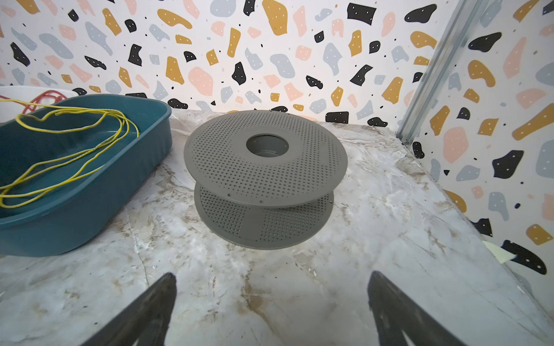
Prompt: If the image were mirrored left to right before planning, on which side, left or right, would the blue tray at column 43, row 228 appear?
[A] right
[B] left
Response: A

Prompt: In a 1x2 grid whose cells are indexed by increasing x, which cell contains the blue tray at column 43, row 228, column 1 or column 0?
[A] column 1
[B] column 0
Response: B

